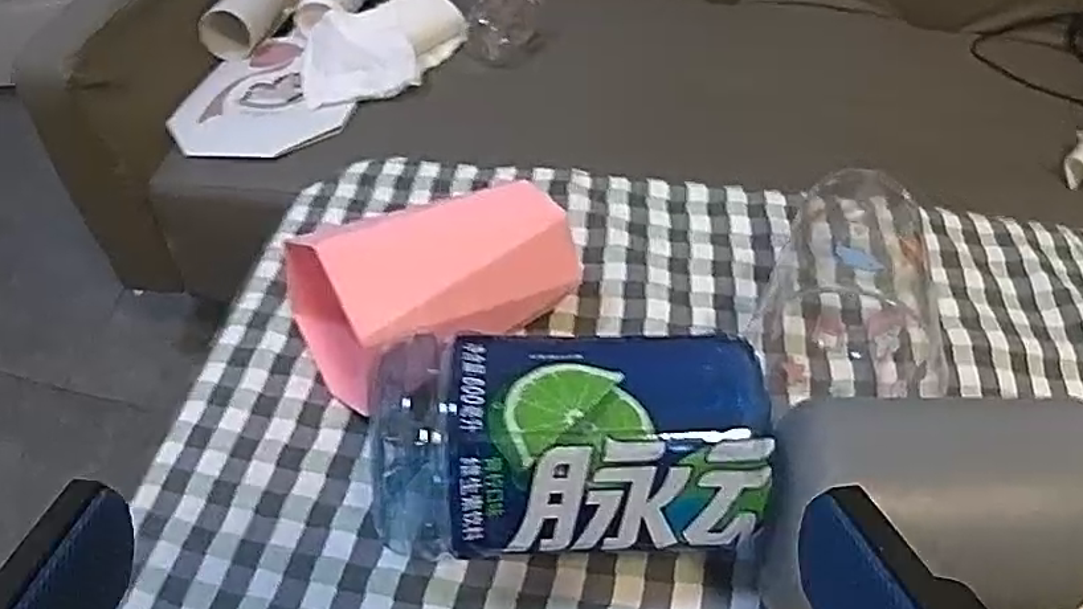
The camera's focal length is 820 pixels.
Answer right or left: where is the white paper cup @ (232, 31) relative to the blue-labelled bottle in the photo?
left
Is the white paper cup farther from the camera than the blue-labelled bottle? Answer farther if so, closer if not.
farther
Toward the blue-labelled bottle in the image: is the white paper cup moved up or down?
down
